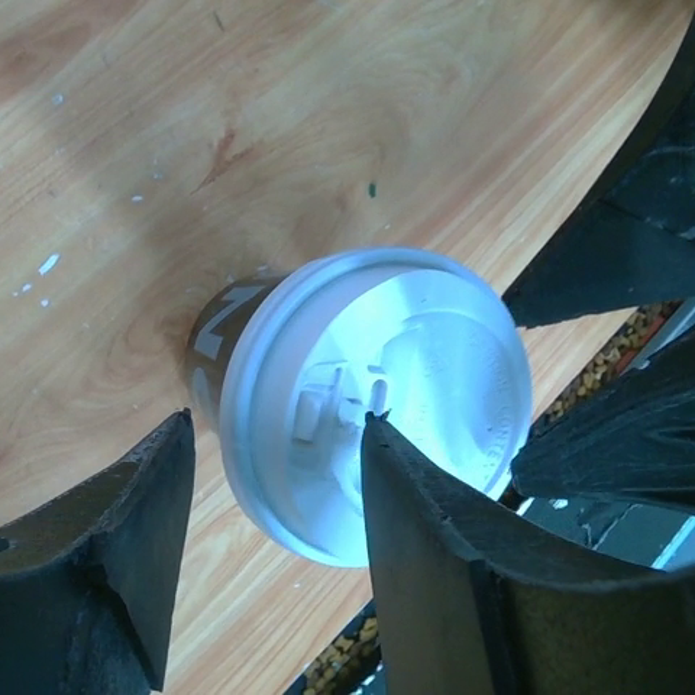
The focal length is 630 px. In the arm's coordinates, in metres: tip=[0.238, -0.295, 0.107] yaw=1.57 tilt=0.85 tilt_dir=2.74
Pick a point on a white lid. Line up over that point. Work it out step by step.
White lid: pixel (381, 333)
Going straight down, the gripper lands at: (277, 426)
Gap right in the image ≈ 0.023 m
Gap up in the image ≈ 0.022 m
Image right, in the arm's axes = (cos(yaw), sin(yaw)) = (cos(1.57), sin(1.57)) = (0.001, 1.000)
Image up, in the arm's axes = (-sin(yaw), cos(yaw)) = (-1.000, 0.001)
Move = gap right · image right + gap up · image up = 0.023 · (0.001, 1.000) + 0.022 · (-1.000, 0.001) = (-0.022, 0.023) m
Goal = tip + move = (0.238, -0.295) + (-0.022, 0.023) = (0.216, -0.272) m
Length of the move = √((-0.022)² + 0.023²) = 0.032 m
Lined up to begin with (within 0.02 m)? 0.032 ≥ 0.02, so no
